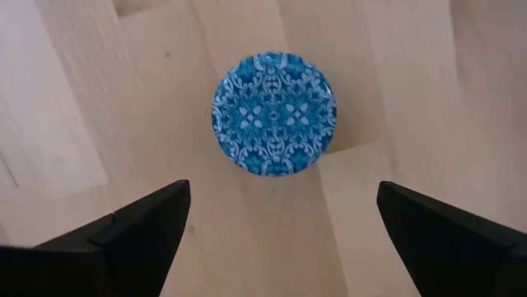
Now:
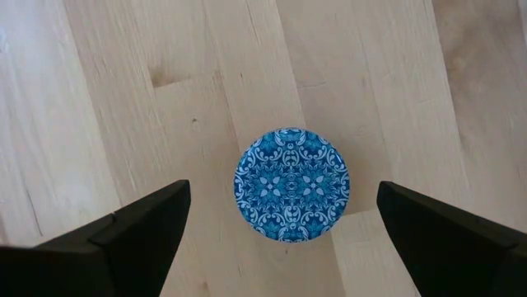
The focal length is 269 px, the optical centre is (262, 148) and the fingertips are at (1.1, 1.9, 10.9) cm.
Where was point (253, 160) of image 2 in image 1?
[230, 88]
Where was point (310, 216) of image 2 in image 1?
[294, 148]
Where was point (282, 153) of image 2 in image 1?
[263, 79]
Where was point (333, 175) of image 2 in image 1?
[318, 101]
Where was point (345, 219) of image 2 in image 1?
[331, 155]
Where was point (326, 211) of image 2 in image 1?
[311, 142]
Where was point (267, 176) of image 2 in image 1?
[246, 105]
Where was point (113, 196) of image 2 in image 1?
[87, 141]
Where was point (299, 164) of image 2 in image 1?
[281, 91]
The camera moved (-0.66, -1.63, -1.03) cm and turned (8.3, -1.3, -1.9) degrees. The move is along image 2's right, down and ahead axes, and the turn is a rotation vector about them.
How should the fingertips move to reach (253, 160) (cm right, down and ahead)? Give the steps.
Match in image 1: (230, 88)
Lens distortion: small
Without the rotation = (230, 88) rotated by (-8.3, 1.3, 1.9) degrees = (238, 127)
Parallax in y = 127 - 160 = -33 px
Pixels from centre = 127 - 148 = -21 px
Depth = (focal length * move down - pixels from centre * move ahead) / parallax = (269 * (-1.63) - (-21) * (-1.03)) / (-33) = (-438.47 - 21.63) / (-33) = -460.1 / (-33) = 13.9 cm
Right of the camera = (x - centre x) * depth / focal length = (253 - 262) * 13.9 / 269 = -0.5 cm
Down from the camera = (y - centre y) * depth / focal length = (160 - 148) * 13.9 / 269 = 0.6 cm
From the fingertips = (right, down, depth) - fingertips = (-0.5, 0.6, 13.9) - (1.1, 1.9, 10.9) = (-1.6, -1.3, 3.0) cm
Would closing now pinch that exact spot? no
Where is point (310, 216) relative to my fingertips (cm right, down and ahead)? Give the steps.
Match in image 1: (294, 148)
Lens distortion: small
Without the rotation = (294, 148) rotated by (-8.3, 1.3, 1.9) degrees = (300, 188)
Parallax in y = 188 - 216 = -28 px
Pixels from centre = 188 - 148 = 40 px
Depth = (focal length * move down - pixels from centre * move ahead) / parallax = (269 * (-1.63) - 40 * (-1.03)) / (-28) = (-438.47 - (-41.2)) / (-28) = -397.27 / (-28) = 14.2 cm
Right of the camera = (x - centre x) * depth / focal length = (310 - 262) * 14.2 / 269 = 2.5 cm
Down from the camera = (y - centre y) * depth / focal length = (216 - 148) * 14.2 / 269 = 3.6 cm
From the fingertips = (right, down, depth) - fingertips = (2.5, 3.6, 14.2) - (1.1, 1.9, 10.9) = (1.4, 1.7, 3.3) cm
Would closing now pinch that exact spot? no
